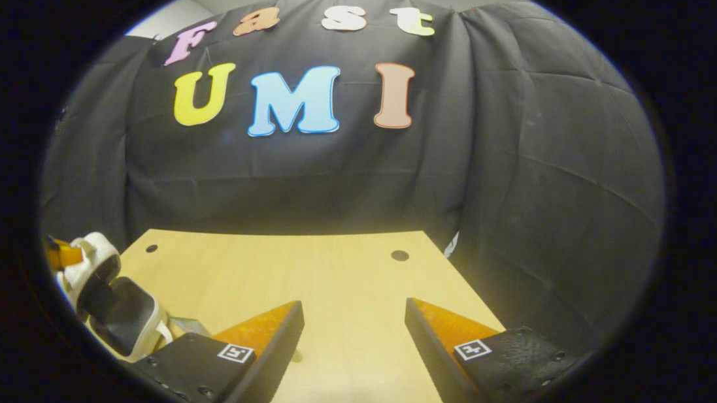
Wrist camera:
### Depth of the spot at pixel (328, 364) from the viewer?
about 231 mm

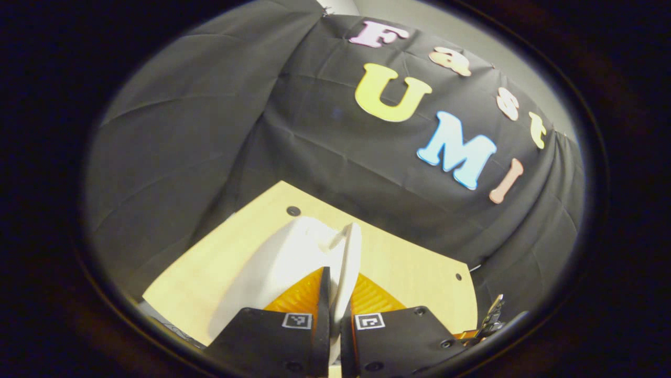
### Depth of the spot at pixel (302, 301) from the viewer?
about 88 mm

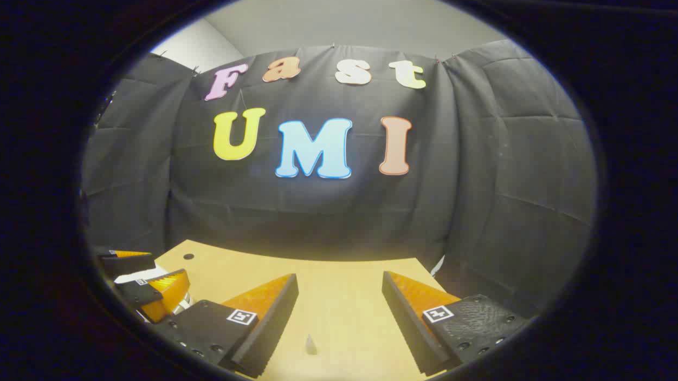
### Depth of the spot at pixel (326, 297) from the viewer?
about 408 mm

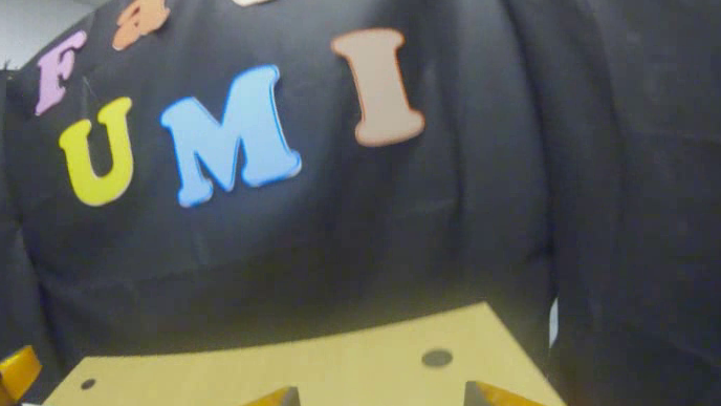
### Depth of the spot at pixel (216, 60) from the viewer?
about 762 mm

